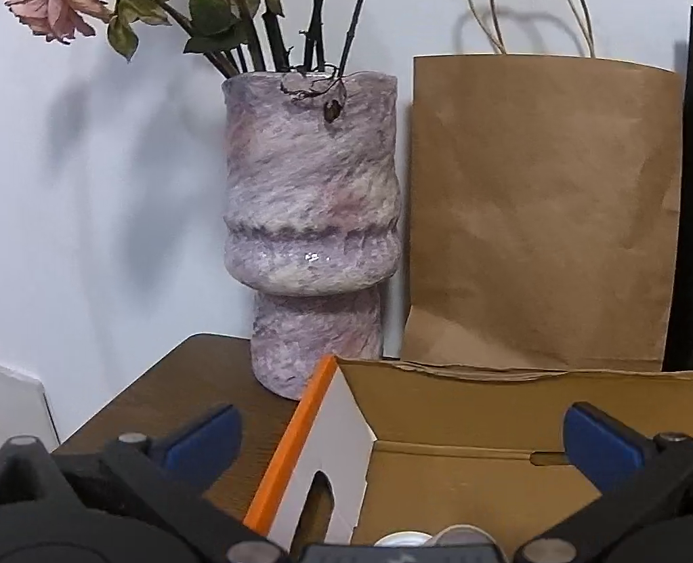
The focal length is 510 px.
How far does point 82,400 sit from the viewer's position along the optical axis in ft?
2.141

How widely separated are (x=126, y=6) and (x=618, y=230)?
14.56 inches

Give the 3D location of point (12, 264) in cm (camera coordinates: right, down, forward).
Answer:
(-48.5, -2.4, 61.5)

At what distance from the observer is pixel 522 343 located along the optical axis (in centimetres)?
35.6

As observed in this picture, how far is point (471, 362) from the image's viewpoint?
374 millimetres

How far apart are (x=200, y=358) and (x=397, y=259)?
213mm

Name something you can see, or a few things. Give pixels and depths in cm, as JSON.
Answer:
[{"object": "open cardboard box", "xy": [461, 379], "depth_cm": 29.8}, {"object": "marbled purple vase", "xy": [312, 237], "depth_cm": 32.6}, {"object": "brown paper bag", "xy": [542, 210], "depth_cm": 33.1}]

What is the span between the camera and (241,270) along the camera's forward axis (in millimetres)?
347

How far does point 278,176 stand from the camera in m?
0.314

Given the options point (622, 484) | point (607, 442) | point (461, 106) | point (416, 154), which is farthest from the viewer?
point (416, 154)

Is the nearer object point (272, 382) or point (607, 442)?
point (607, 442)

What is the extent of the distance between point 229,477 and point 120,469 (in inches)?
9.41

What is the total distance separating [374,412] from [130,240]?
0.361 m

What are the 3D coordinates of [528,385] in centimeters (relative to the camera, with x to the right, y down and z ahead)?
(11.1, 6.4, 29.1)

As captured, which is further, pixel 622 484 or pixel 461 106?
pixel 461 106

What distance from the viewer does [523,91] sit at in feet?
1.056

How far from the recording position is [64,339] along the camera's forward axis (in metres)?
0.623

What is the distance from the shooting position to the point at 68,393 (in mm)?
659
